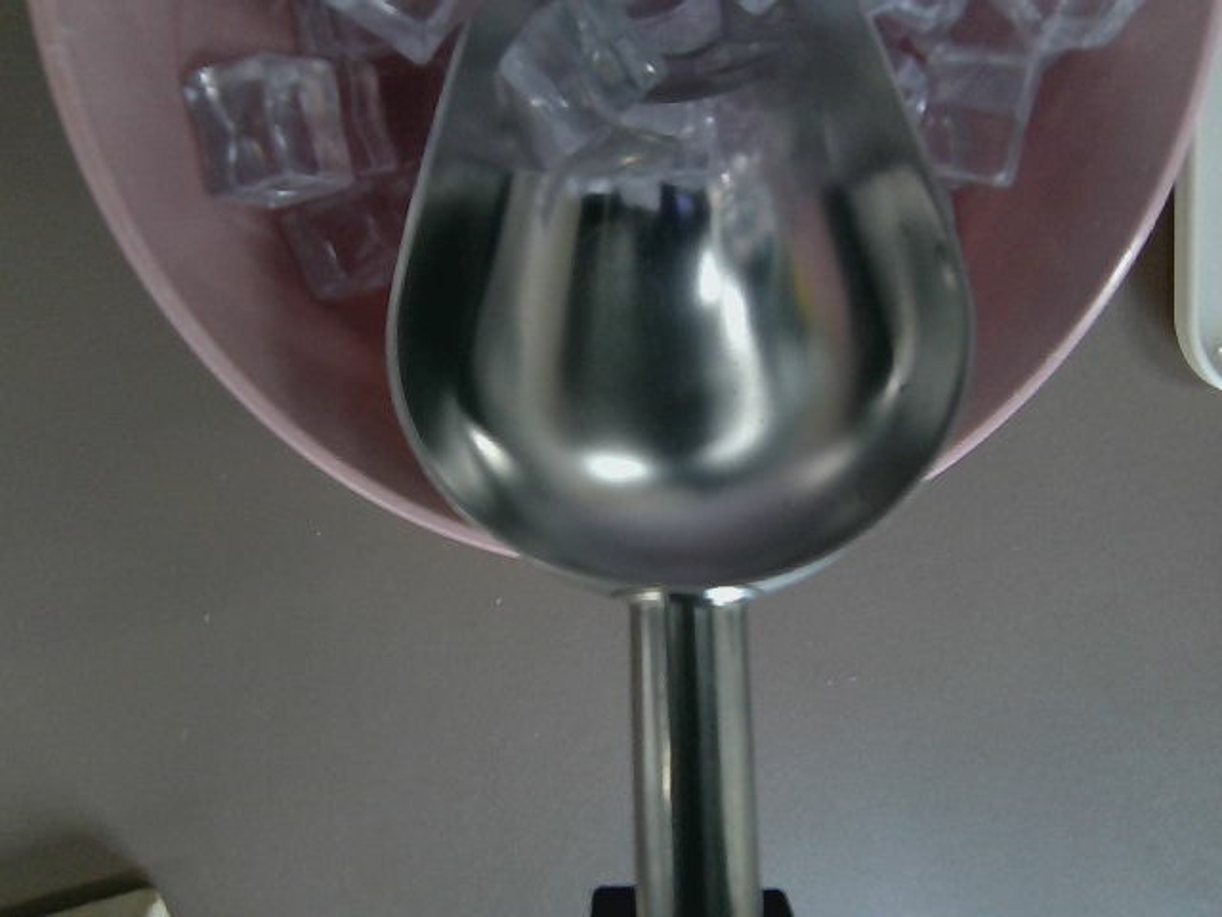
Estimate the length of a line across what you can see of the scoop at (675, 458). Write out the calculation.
Real span ≈ 8.0 cm
Edges: (421, 458), (930, 458)
Span in the image = 930 - 421 = 509 px
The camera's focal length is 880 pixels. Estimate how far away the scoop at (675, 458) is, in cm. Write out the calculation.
Distance = focal length * real span / span in the image = 880 * 8.0 / 509 = 13.8 cm
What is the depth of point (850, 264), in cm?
14.1
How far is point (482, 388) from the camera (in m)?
0.14
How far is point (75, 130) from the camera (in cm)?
14.4
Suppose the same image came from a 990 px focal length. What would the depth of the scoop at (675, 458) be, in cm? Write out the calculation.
Distance = focal length * real span / span in the image = 990 * 8.0 / 509 = 15.6 cm
